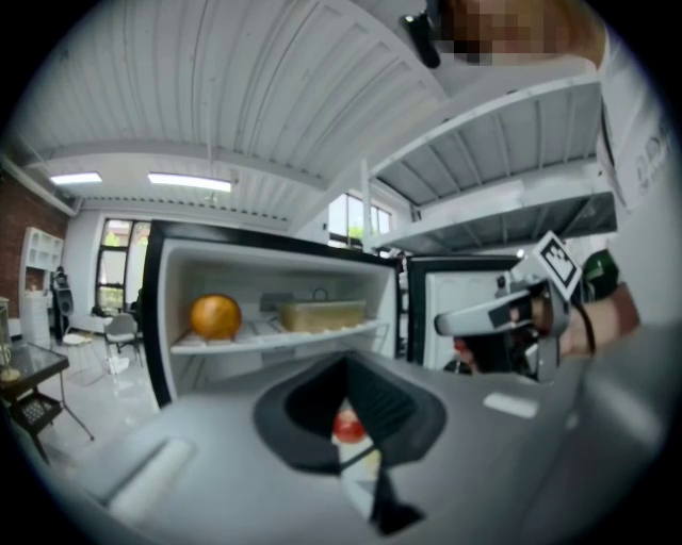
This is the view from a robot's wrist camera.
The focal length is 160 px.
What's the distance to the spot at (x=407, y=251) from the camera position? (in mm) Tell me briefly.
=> Measured from the camera, the spot at (x=407, y=251) is 1024 millimetres away.
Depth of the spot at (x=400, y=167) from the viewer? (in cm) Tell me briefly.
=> From where the picture was taken, the spot at (x=400, y=167) is about 78.2 centimetres away.
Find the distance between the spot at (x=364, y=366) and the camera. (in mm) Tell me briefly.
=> Measured from the camera, the spot at (x=364, y=366) is 85 millimetres away.
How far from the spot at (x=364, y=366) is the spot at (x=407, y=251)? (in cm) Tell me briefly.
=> A string stretched from the spot at (x=407, y=251) to the spot at (x=364, y=366) would measure 104.5 centimetres.
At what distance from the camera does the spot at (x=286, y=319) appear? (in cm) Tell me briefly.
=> The depth of the spot at (x=286, y=319) is 26.6 centimetres.
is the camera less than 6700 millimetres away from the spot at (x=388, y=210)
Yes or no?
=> Yes.
